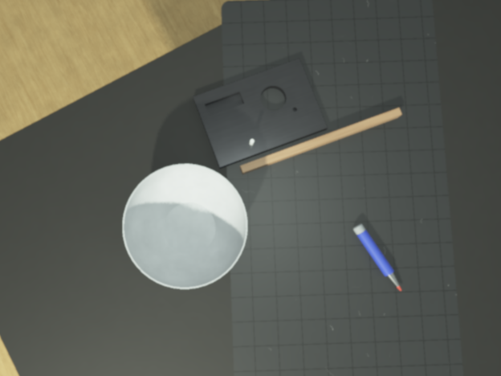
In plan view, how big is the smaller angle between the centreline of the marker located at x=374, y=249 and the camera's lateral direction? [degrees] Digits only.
56
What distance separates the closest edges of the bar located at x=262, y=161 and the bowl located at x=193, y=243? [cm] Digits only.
4.2
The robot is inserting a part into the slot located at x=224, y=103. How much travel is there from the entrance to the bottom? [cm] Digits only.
0.7
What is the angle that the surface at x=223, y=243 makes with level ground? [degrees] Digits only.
47
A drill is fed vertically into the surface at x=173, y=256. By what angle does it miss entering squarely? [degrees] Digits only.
42
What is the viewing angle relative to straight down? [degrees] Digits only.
10
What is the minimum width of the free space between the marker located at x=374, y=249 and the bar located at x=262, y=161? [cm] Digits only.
11.5
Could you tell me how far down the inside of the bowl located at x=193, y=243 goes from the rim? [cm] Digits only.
6.7
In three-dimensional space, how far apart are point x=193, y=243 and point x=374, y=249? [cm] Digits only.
23.2
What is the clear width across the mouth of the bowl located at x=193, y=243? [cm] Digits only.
14.0
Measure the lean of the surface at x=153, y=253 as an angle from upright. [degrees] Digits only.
38
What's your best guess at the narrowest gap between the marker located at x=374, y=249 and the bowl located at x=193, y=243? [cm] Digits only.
15.0
